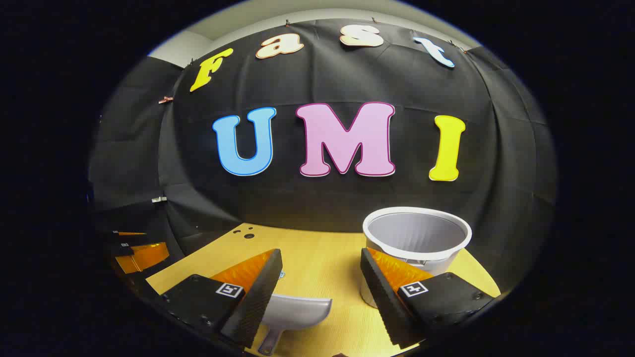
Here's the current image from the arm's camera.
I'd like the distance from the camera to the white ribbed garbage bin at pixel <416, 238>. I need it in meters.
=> 0.31 meters
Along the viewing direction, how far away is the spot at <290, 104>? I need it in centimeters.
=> 54 centimeters
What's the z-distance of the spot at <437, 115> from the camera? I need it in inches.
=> 18 inches
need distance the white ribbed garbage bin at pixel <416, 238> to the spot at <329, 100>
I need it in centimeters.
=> 58 centimeters
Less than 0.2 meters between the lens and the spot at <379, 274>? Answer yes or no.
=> yes
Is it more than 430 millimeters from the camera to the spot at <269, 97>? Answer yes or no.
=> yes
